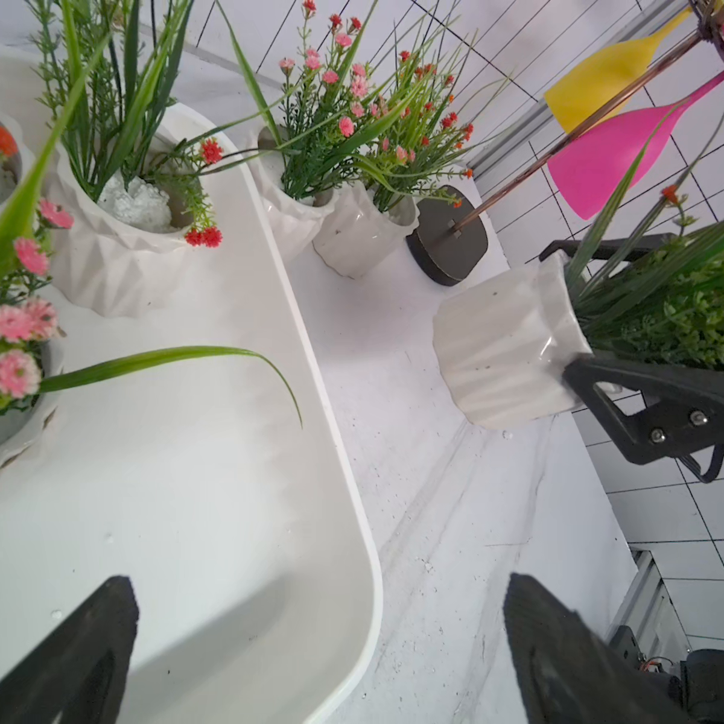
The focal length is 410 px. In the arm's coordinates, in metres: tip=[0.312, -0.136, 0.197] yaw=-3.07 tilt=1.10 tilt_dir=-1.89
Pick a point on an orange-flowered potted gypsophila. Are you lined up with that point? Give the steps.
Orange-flowered potted gypsophila: at (708, 305)
Going straight down, the gripper lands at: (116, 597)
Offset right in the picture ≈ 0.183 m
Offset up in the picture ≈ 0.114 m
Picture right, in the arm's axes = (cos(yaw), sin(yaw)) = (cos(-3.07), sin(-3.07)) = (-0.997, -0.072)
Picture up, in the arm's axes = (-sin(yaw), cos(yaw)) = (0.072, -0.997)
Move = offset right * picture right + offset up * picture up = 0.183 * (-0.997, -0.072) + 0.114 * (0.072, -0.997) = (-0.174, -0.127) m
New position = tip + move = (0.312, -0.136) + (-0.174, -0.127) = (0.138, -0.263) m
Distance to move = sqrt((-0.174)^2 + (-0.127)^2) = 0.215 m
Lined up (within 0.02 m)? 0.215 >= 0.02, so no
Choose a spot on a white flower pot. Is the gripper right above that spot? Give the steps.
White flower pot: at (507, 333)
Going straight down, the gripper lands at: (116, 597)
Offset right in the picture ≈ 0.143 m
Offset up in the picture ≈ 0.125 m
Picture right, in the arm's axes = (cos(yaw), sin(yaw)) = (cos(-3.07), sin(-3.07)) = (-0.997, -0.072)
Picture up, in the arm's axes = (-sin(yaw), cos(yaw)) = (0.072, -0.997)
Move = offset right * picture right + offset up * picture up = 0.143 * (-0.997, -0.072) + 0.125 * (0.072, -0.997) = (-0.134, -0.135) m
New position = tip + move = (0.312, -0.136) + (-0.134, -0.135) = (0.178, -0.271) m
Distance to move = sqrt((-0.134)^2 + (-0.135)^2) = 0.190 m
Lined up (within 0.02 m)? 0.190 >= 0.02, so no
